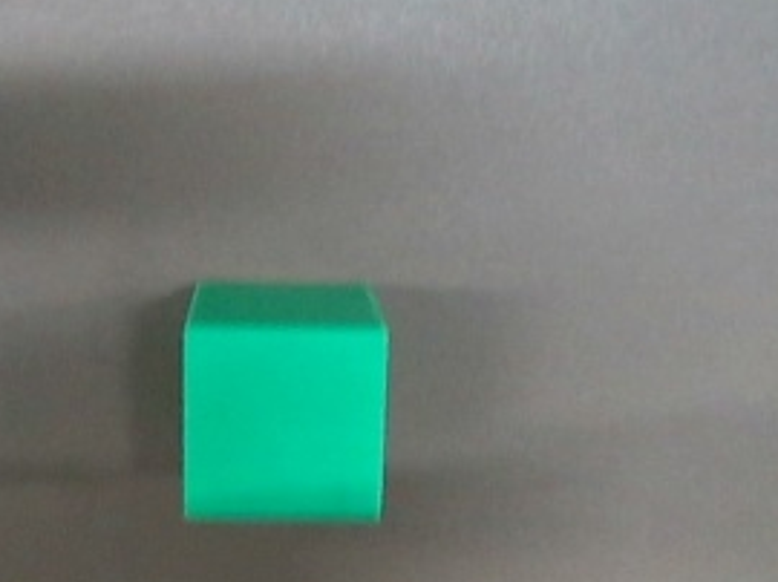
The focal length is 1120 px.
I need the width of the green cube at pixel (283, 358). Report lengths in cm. Around 3.4 centimetres across.
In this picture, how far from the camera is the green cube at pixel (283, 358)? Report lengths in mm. Somewhere near 191 millimetres.
